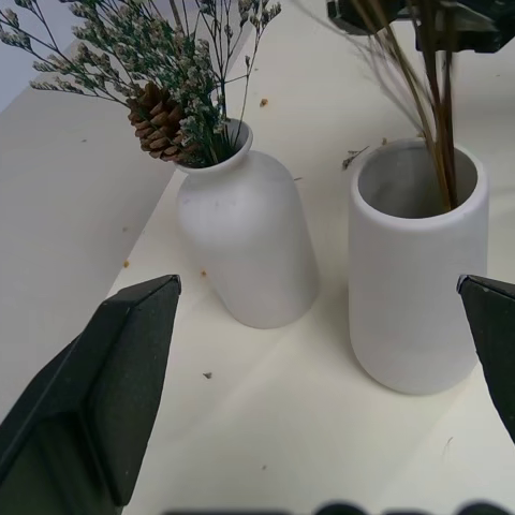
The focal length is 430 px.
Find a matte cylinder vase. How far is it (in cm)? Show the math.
Position in the image: (417, 268)
Endpoints: (349, 267), (486, 267)
Apparent span = 486 - 349 = 137 px
Actual span ≈ 6.0 cm
Depth = focal length × actual span / apparent span = 430 × 6.0 / 137 = 18.8 cm
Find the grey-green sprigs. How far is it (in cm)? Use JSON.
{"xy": [165, 64], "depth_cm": 17.0}
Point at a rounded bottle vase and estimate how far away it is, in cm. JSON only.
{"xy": [246, 252], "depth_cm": 23.2}
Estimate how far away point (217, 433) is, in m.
0.251
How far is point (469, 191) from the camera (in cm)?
17.7
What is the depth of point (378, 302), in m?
0.196
